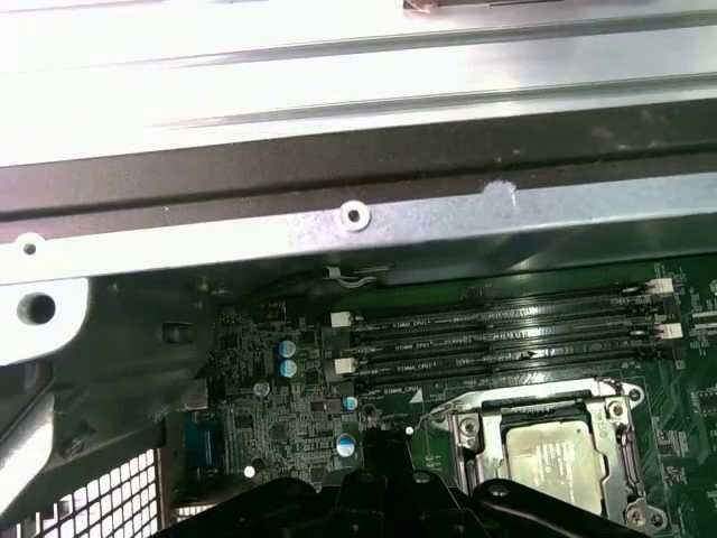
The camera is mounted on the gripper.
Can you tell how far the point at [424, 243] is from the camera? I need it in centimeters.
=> The camera is 7.0 centimeters from the point at [424, 243].
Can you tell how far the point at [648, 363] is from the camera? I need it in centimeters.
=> The camera is 21.3 centimeters from the point at [648, 363].
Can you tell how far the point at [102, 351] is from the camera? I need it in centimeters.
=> The camera is 9.9 centimeters from the point at [102, 351].
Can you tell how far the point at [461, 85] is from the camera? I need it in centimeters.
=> The camera is 25.6 centimeters from the point at [461, 85].
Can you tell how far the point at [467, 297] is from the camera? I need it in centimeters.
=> The camera is 21.7 centimeters from the point at [467, 297].
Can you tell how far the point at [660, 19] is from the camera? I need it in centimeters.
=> The camera is 26.3 centimeters from the point at [660, 19].
